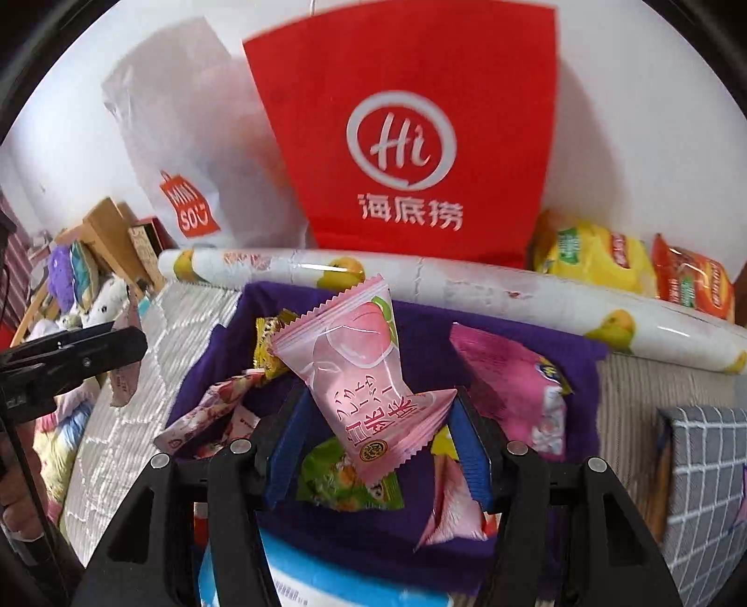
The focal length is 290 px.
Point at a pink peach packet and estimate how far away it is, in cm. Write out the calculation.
Location: (343, 346)
Endpoints: (321, 305), (420, 448)
Size in pixels = √((420 - 321)² + (448 - 305)²) = 174 px
True size ≈ 6.7 cm
Depth = focal length · true size / size in pixels = 290 · 6.7 / 174 = 11.2 cm
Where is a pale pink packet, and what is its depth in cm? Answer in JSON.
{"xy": [221, 397], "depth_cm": 20.7}
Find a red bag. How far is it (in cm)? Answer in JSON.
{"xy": [411, 115], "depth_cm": 16.1}
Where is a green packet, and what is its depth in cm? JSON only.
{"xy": [327, 479], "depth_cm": 15.5}
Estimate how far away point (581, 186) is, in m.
0.249
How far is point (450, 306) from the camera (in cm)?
22.9
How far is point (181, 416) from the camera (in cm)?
20.1
